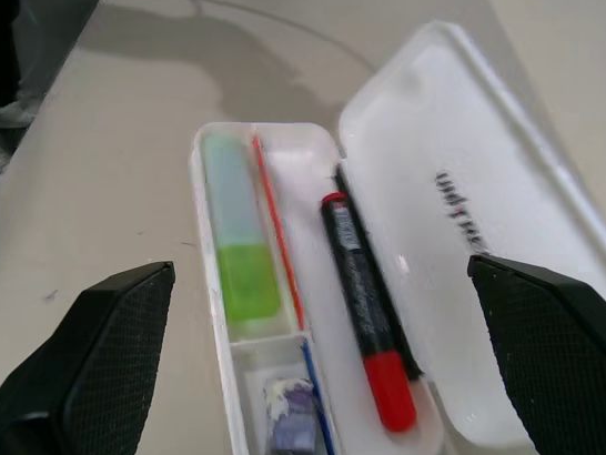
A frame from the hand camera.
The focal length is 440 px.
pixel <340, 173> depth (from camera) ... 0.269 m
pixel <162, 323> depth (from camera) ... 0.094 m
pixel <602, 351> depth (from camera) ... 0.064 m
pixel <488, 154> depth (from camera) ... 0.199 m
pixel <211, 160> depth (from camera) ... 0.263 m
pixel <66, 371> depth (from camera) ... 0.058 m
